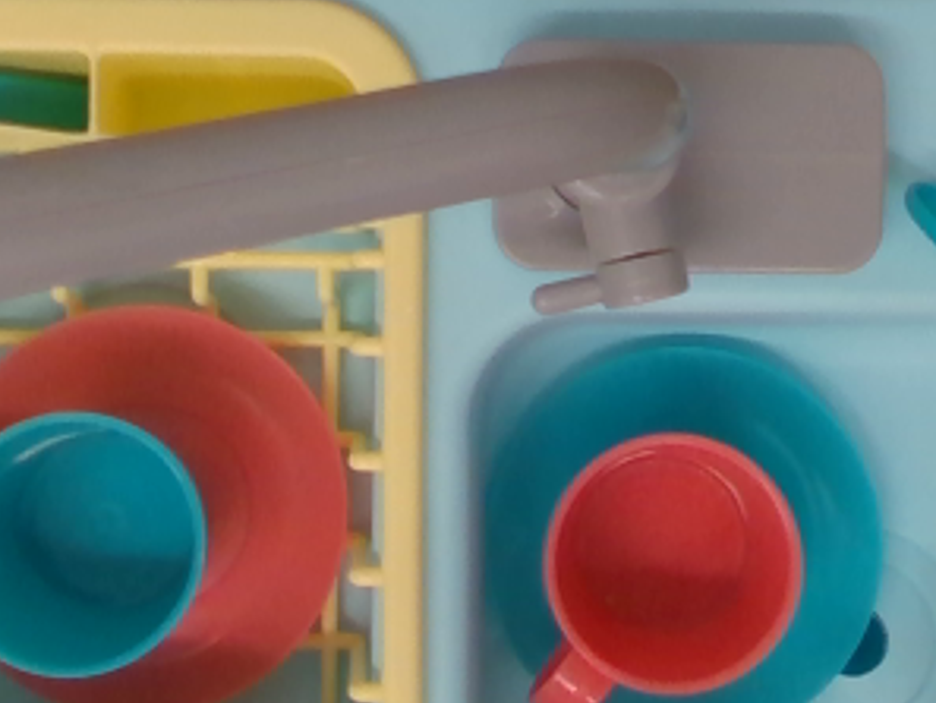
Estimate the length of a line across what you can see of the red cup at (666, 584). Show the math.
Actual size: about 5.7 cm
Edges: (546, 572), (797, 598)
Size in the image = sqrt((797 - 546)^2 + (598 - 572)^2) = 252 px
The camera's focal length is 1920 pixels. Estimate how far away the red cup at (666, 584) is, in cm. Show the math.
Depth = focal length * actual size / size in the image = 1920 * 5.7 / 252 = 43.4 cm
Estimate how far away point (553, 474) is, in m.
0.469
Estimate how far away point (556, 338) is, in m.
0.473
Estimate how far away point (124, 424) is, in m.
0.422
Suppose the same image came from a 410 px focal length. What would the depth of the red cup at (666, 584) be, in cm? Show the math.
Depth = focal length * actual size / size in the image = 410 * 5.7 / 252 = 9.3 cm
